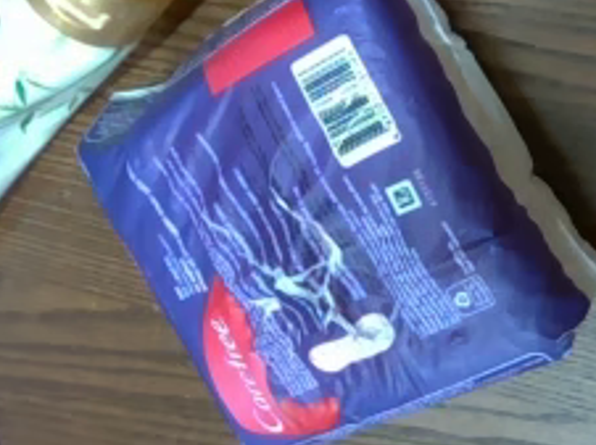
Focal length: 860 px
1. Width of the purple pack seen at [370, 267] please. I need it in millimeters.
approx. 124 millimetres
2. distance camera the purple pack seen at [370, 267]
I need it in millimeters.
approx. 240 millimetres
